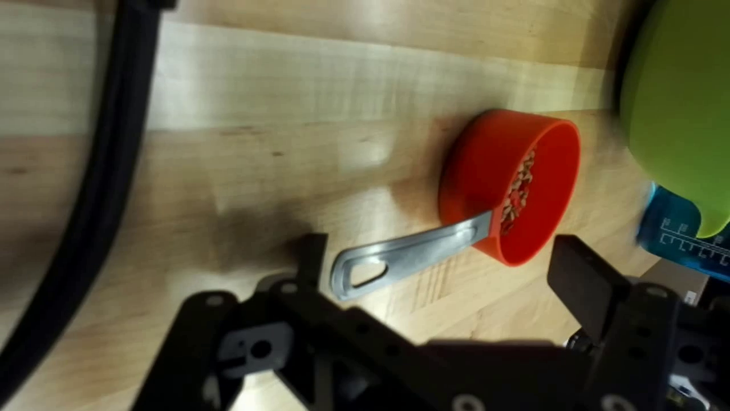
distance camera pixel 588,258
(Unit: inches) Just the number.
5.4
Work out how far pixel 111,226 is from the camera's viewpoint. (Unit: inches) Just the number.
4.0
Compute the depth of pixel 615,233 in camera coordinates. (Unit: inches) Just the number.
17.3
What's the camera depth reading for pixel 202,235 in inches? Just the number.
4.9
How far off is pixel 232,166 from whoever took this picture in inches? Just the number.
4.9
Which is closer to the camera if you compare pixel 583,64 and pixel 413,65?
pixel 413,65
